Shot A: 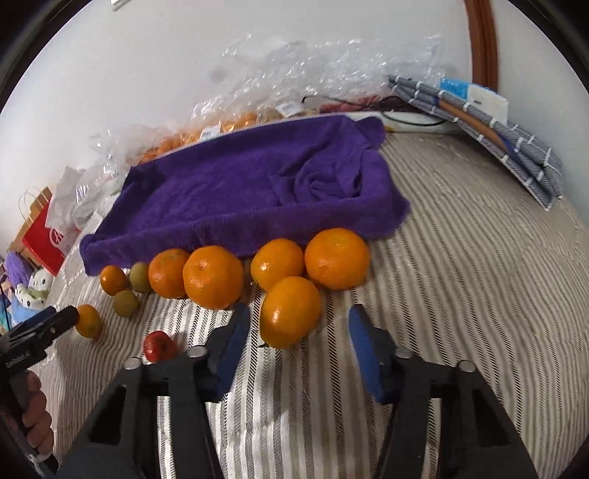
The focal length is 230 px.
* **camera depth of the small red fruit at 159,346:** 118 mm
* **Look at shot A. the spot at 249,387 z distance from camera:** 110 mm
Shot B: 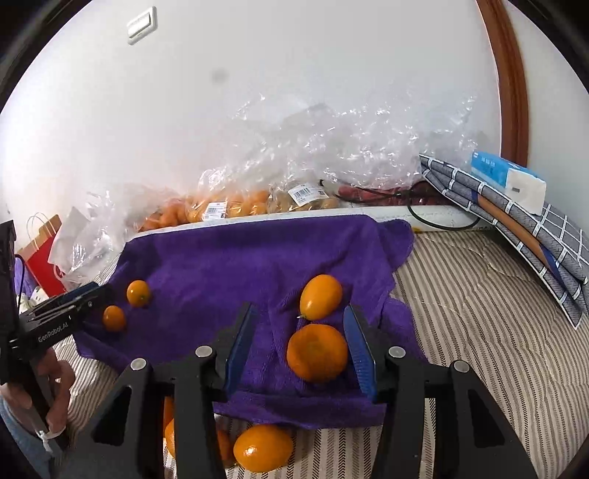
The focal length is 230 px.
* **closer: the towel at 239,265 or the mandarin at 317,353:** the mandarin
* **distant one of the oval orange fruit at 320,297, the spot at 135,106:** the spot at 135,106
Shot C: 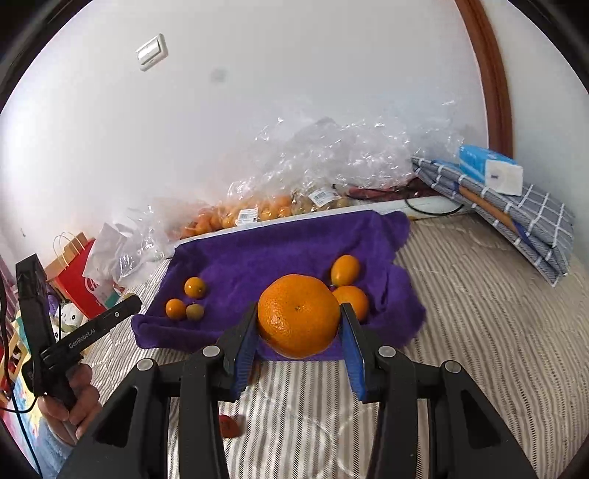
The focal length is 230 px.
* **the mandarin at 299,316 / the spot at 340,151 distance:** 390 mm
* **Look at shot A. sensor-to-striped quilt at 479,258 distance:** 133 mm
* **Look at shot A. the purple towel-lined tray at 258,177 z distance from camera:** 246 mm
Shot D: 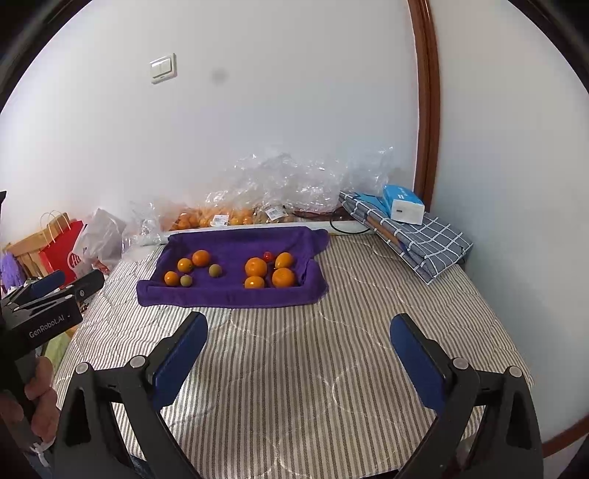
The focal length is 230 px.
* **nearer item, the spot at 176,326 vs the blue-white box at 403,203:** the spot at 176,326
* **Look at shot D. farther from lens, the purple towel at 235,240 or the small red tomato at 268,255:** the purple towel
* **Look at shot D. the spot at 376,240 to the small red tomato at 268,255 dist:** 268 mm
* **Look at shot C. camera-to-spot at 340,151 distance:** 411 mm
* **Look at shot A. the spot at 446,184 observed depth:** 196 mm
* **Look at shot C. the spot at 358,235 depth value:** 315 mm
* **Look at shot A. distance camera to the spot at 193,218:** 220 mm
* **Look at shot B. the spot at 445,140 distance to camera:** 318 mm
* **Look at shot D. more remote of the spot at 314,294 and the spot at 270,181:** the spot at 270,181
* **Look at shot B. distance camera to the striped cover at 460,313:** 162 mm
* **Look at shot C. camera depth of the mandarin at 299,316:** 101 mm
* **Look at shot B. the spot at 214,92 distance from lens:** 340 mm
